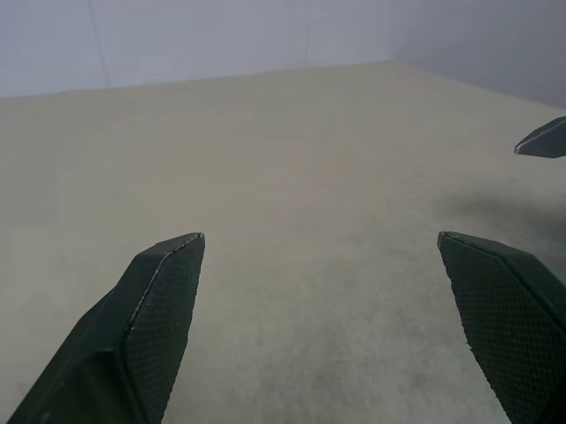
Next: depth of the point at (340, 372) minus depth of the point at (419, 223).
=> -10.2 cm
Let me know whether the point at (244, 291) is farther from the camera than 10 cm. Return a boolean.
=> True
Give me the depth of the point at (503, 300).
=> 7.3 cm
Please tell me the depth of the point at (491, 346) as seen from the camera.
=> 7.7 cm
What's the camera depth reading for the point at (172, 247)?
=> 8.3 cm
